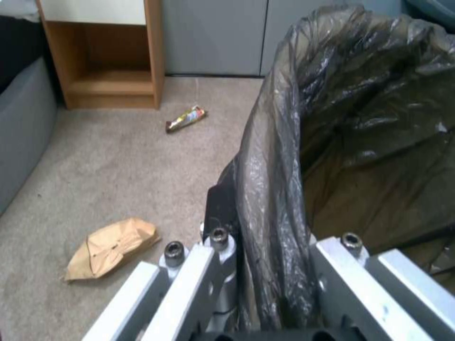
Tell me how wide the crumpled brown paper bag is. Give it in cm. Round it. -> 9
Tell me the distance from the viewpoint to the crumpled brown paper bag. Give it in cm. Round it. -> 52
